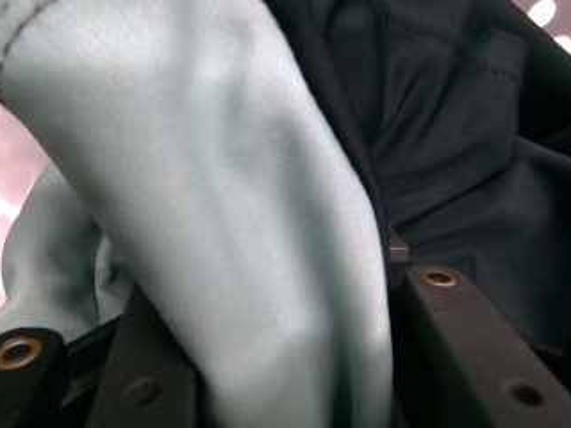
the pale teal cloth at (234, 222) distance to camera: 2.3 inches
the black garment at (484, 152) z distance from camera: 4.4 inches
the surface at (138, 204) camera distance: 2.0 inches
lens-to-surface at (31, 181) distance: 4.8 inches
depth at the surface at (323, 327): 2.5 inches
distance camera to the surface at (355, 200): 2.4 inches
the surface at (222, 238) distance from lens: 2.2 inches
